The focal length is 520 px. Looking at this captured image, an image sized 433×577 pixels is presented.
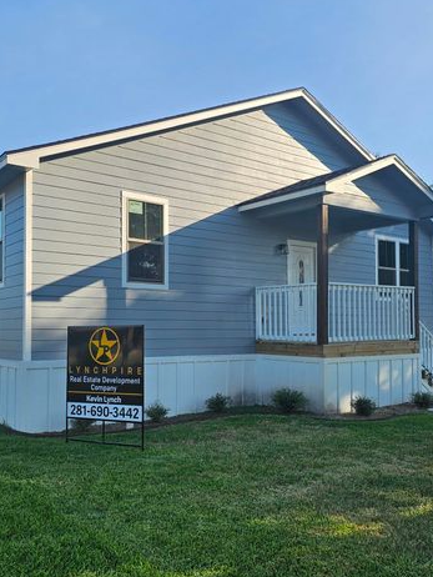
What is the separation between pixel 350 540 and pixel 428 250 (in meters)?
13.0

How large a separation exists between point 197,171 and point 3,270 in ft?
12.9

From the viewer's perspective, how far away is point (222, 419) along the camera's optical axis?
27.9 feet

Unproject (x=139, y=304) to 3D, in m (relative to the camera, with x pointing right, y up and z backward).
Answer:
(-1.32, -0.27, -8.89)

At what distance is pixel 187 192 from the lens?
9.66m

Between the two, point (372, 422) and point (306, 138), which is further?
point (306, 138)

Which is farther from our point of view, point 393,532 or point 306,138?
point 306,138

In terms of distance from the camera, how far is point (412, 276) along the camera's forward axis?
11065 millimetres

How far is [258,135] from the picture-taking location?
1095cm

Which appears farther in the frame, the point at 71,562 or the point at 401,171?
the point at 401,171

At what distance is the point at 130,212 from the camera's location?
352 inches

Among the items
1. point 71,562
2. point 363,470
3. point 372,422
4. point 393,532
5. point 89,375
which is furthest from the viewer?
point 372,422

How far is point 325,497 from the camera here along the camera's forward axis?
4.46 metres

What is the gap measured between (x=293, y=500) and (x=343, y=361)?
17.0ft

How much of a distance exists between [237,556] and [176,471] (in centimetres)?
209

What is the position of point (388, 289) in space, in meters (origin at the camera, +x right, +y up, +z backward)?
(3.38, -0.01, -10.45)

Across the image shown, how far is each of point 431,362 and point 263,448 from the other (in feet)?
26.0

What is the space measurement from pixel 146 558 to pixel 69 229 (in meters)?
5.92

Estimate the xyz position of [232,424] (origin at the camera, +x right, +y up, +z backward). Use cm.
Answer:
(25, -208, -803)

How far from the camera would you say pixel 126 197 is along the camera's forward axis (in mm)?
8881

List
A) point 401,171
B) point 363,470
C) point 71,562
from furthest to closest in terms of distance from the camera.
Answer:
point 401,171 > point 363,470 > point 71,562

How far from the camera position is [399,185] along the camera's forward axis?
10611 millimetres

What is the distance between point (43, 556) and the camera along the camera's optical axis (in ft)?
10.4
